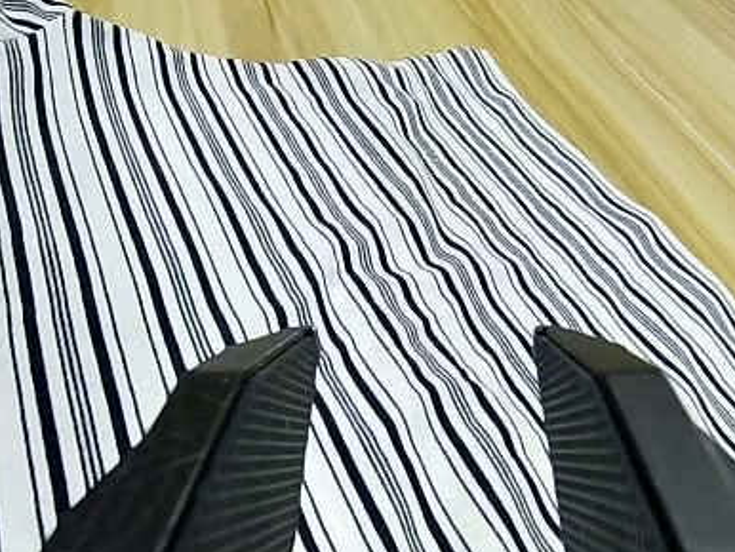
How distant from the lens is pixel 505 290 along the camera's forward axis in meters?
0.24

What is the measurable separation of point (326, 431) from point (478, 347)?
6.9 cm

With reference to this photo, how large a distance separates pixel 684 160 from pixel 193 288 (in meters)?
0.31

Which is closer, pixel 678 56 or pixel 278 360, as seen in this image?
pixel 278 360

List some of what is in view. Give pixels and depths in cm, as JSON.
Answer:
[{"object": "striped cloth", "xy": [210, 197], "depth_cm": 26.0}]

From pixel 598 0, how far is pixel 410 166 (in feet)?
1.22

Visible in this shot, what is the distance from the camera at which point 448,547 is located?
163 millimetres

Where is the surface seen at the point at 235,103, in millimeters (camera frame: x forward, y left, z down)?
(314, 67, -88)

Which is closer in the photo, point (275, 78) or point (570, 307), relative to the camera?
point (570, 307)

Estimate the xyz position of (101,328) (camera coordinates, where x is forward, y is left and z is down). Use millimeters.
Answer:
(202, 87, 18)

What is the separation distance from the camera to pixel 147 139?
0.28 metres

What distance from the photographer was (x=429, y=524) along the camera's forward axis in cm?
16.8

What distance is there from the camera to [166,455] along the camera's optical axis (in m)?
0.07

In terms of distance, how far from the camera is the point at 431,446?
187mm

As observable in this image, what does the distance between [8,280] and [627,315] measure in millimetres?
238

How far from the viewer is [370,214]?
270 millimetres

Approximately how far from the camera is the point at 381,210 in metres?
0.27

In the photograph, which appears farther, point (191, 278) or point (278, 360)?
point (191, 278)
